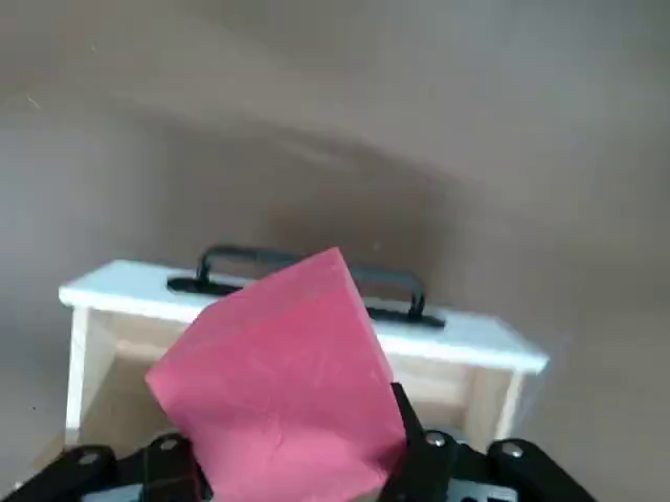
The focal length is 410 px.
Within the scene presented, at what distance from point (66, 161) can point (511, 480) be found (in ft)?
1.53

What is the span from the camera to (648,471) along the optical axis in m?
0.53

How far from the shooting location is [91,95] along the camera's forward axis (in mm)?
395

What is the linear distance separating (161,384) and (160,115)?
1.205 feet

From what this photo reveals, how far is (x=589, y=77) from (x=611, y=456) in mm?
472

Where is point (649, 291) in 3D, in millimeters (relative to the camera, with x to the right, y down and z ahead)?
(372, 46, 478)

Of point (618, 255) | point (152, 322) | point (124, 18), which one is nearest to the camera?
point (152, 322)

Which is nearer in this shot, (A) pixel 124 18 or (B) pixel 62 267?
(A) pixel 124 18

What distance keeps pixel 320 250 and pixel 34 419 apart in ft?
1.27

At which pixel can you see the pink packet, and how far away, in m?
(283, 387), 0.108 m

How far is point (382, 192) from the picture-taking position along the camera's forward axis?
0.43 metres

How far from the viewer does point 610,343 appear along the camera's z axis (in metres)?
0.49

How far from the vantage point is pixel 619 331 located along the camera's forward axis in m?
0.49

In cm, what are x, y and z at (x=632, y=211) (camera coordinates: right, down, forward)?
(33.6, -4.7, 45.6)

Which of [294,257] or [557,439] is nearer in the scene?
[294,257]

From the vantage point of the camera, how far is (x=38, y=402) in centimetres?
46.2

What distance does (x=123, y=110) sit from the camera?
400 millimetres

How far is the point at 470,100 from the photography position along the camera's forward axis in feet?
1.38

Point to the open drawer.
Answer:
(127, 393)
